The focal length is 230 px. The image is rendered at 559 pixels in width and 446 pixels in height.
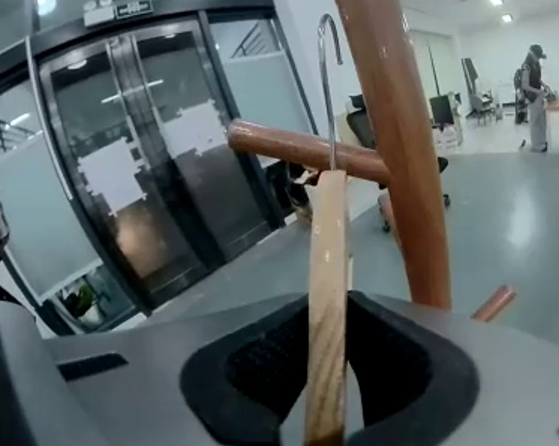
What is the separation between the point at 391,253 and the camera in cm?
163.3

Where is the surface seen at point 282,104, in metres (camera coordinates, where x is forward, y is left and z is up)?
(2.671, 0.012, 1.515)

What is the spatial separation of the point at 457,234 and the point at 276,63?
9.340ft

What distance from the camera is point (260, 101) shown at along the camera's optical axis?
8.316ft

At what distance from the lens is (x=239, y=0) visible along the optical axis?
77.82 inches

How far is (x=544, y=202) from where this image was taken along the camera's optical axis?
3.606 ft

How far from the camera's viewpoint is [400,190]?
11.5 centimetres

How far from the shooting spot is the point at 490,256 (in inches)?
43.60

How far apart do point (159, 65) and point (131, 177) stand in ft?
3.737

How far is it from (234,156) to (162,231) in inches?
42.75

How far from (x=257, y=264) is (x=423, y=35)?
6.419 metres

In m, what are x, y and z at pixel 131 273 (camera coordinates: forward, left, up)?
(2.216, 1.498, -0.532)

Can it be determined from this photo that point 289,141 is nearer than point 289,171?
Yes

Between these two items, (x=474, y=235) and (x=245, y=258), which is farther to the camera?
(x=245, y=258)

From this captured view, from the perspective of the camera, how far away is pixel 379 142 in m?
0.108

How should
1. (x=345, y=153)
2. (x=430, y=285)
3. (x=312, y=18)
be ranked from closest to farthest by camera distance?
(x=345, y=153) → (x=430, y=285) → (x=312, y=18)

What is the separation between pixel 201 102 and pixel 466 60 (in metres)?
7.523

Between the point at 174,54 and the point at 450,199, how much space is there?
3261 millimetres

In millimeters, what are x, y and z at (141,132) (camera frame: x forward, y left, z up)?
(1996, 1361, 804)

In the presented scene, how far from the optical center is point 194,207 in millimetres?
2399

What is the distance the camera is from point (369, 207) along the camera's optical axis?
237.0 centimetres

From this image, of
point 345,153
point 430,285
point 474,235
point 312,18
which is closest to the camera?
point 345,153
